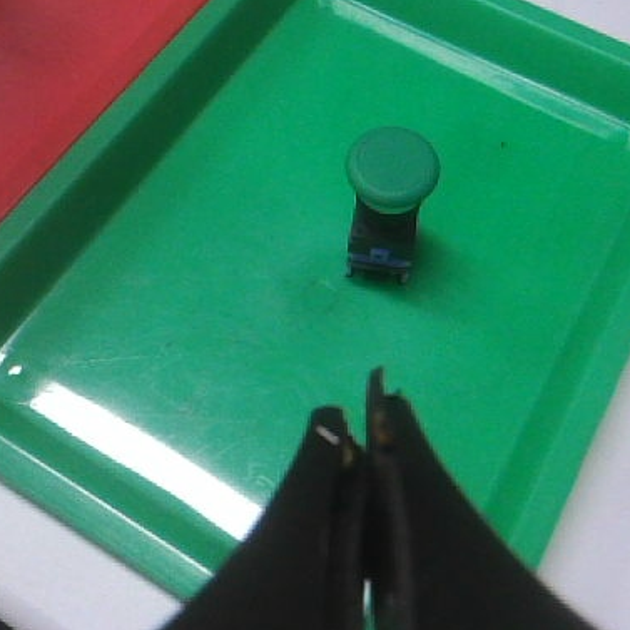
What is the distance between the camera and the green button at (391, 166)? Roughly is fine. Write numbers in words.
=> Thirteen inches.
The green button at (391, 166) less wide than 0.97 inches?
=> Nope.
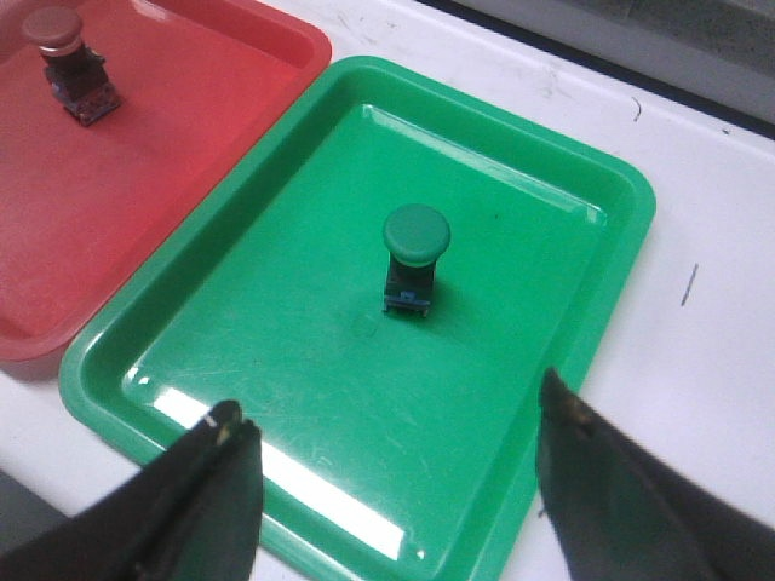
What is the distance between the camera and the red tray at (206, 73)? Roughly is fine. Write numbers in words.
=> Nineteen inches.
